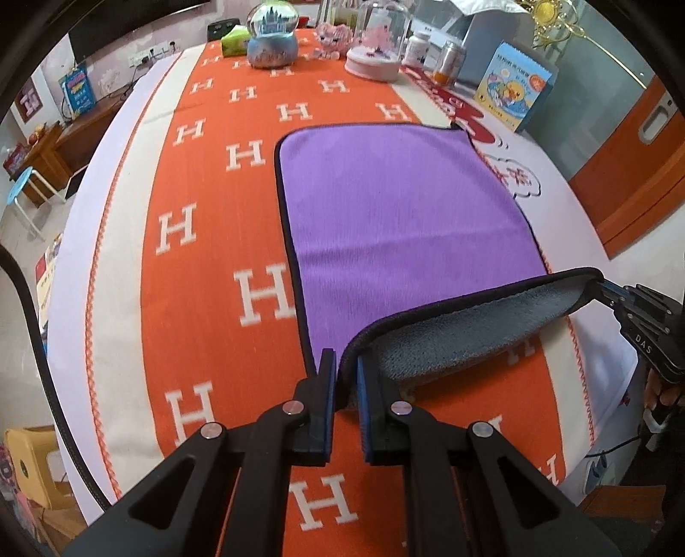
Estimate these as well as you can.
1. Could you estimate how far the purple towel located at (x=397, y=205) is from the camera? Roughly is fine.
25 cm
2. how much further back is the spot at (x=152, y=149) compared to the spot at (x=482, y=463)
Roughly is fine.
21 cm
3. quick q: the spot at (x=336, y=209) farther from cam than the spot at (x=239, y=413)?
yes
